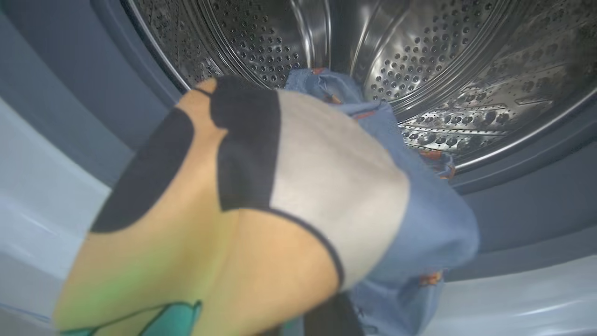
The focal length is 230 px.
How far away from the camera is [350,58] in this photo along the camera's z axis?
340 mm

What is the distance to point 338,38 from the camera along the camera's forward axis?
1.080ft

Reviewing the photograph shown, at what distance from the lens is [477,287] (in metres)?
0.14

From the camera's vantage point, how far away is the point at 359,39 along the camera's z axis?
1.067 ft

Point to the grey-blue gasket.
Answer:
[512, 209]

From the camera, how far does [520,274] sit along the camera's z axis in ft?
0.41

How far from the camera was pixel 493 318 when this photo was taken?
15.0cm
